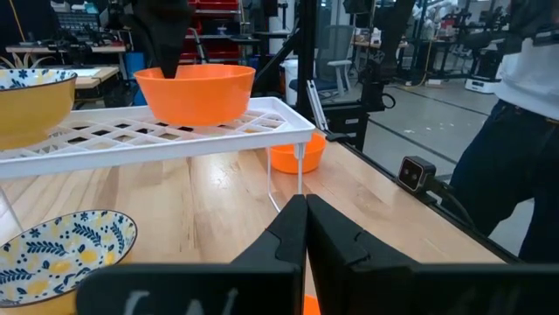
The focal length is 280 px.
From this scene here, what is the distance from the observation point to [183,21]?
1.008 ft

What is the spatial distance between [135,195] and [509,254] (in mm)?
516

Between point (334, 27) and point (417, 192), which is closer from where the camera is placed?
point (417, 192)

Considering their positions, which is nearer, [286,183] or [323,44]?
[286,183]

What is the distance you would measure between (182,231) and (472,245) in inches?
14.34

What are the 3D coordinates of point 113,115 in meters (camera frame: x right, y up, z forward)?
(-0.196, 0.052, 0.326)

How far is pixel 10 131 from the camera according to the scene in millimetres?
223

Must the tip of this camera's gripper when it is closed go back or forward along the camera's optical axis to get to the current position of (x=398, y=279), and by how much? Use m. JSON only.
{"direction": "back", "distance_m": 0.069}

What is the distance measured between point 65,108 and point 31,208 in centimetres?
26.0

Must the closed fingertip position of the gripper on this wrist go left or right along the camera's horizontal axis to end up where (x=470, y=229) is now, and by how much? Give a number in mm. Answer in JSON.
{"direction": "right", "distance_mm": 242}

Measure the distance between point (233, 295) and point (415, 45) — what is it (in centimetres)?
455.9

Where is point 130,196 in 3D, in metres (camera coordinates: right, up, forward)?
(-0.235, -0.056, 0.437)

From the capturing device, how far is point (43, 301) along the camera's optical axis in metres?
0.207

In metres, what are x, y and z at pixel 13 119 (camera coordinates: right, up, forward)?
(-0.209, 0.032, 0.218)

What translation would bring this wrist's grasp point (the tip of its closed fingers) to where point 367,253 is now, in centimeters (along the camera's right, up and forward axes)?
(0.9, -0.2, -4.7)

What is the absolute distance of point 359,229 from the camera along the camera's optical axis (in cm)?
7.5

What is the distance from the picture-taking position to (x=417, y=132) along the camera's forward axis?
8.650 ft

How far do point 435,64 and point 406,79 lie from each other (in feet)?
1.437

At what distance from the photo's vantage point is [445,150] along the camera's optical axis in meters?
2.282

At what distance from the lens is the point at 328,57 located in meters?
3.580

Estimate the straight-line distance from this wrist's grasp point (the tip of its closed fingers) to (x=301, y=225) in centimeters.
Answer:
3.2

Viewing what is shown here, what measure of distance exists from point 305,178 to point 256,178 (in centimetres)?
8.5

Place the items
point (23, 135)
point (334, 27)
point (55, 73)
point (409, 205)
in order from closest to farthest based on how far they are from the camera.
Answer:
1. point (23, 135)
2. point (55, 73)
3. point (409, 205)
4. point (334, 27)

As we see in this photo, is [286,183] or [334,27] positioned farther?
[334,27]

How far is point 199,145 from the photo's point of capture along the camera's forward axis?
242mm

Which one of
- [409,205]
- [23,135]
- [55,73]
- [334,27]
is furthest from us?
[334,27]

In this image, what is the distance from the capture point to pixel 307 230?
0.084m
